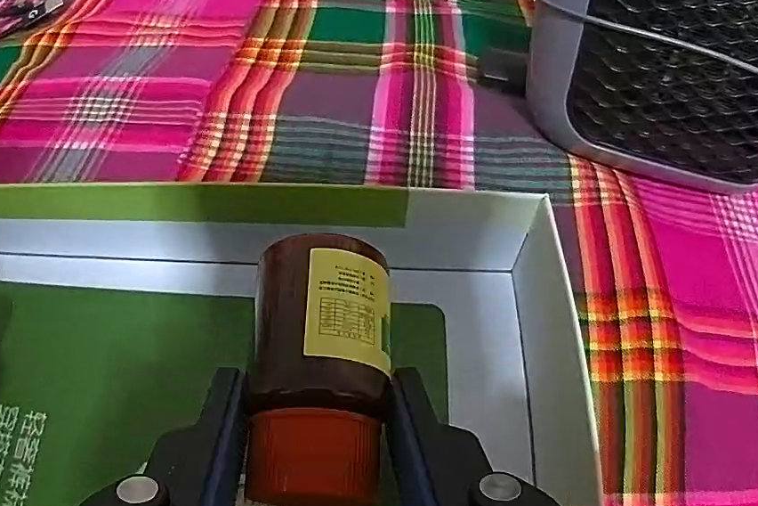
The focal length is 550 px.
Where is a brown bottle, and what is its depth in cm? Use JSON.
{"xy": [317, 382], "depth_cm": 10.1}
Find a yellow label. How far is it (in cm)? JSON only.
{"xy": [347, 302], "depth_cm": 11.2}
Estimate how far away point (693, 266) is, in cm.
15.8
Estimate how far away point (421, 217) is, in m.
0.143
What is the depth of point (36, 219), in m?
0.157
